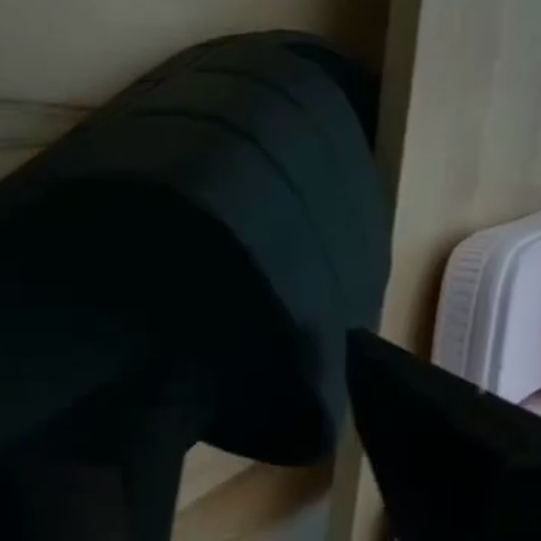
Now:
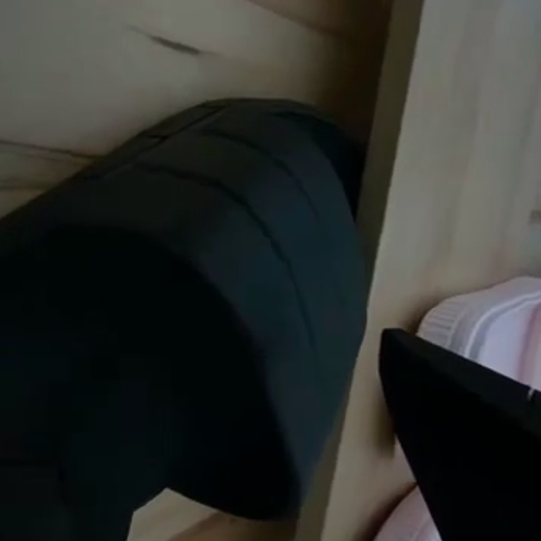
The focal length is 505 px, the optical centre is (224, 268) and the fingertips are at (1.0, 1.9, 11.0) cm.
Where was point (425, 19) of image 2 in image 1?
out of view
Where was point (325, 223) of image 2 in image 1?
[340, 156]
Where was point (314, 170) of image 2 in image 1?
[325, 100]
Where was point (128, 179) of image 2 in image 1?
[125, 122]
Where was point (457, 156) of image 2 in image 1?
[478, 85]
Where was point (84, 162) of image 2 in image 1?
[82, 115]
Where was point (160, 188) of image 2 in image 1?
[160, 128]
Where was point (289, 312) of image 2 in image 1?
[308, 250]
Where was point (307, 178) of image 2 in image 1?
[317, 109]
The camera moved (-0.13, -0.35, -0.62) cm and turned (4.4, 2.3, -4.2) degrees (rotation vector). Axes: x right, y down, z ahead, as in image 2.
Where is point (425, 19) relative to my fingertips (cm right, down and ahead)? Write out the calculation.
Match in image 1: out of view, so can't triangulate
Depth by eye ≈ 18.1 cm
Right of the camera = (x − centre x) × depth / focal length = (425 − 224) × 18.1 / 505 = 7.2 cm
Down from the camera = (y − centre y) × depth / focal length = (19 − 268) × 18.1 / 505 = -8.9 cm
From the fingertips = (right, down, depth) − fingertips = (7.2, -8.9, 18.1) − (1.0, 1.9, 11.0) = (6.2, -10.8, 7.1) cm
Between the fingers? no
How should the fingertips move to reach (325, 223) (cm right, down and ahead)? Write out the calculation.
Match in image 1: (340, 156)
Lens distortion: small
Without the rotation = (340, 156) rotated by (-4.4, -2.3, 4.2) degrees = (324, 205)
Disparity in y = 205 − 223 = -18 px
Pixels from centre = 205 − 268 = -63 px
Depth = (focal length × move down − pixels from centre × move ahead) / disparity = (505 × (-0.35) − (-63) × (-0.62)) / (-18) = (-176.75 − 39.06) / (-18) = -215.81 / (-18) = 12.0 cm
Right of the camera = (x − centre x) × depth / focal length = (325 − 224) × 12.0 / 505 = 2.4 cm
Down from the camera = (y − centre y) × depth / focal length = (223 − 268) × 12.0 / 505 = -1.1 cm
From the fingertips = (right, down, depth) − fingertips = (2.4, -1.1, 12.0) − (1.0, 1.9, 11.0) = (1.4, -3.0, 1.0) cm
Between the fingers? no
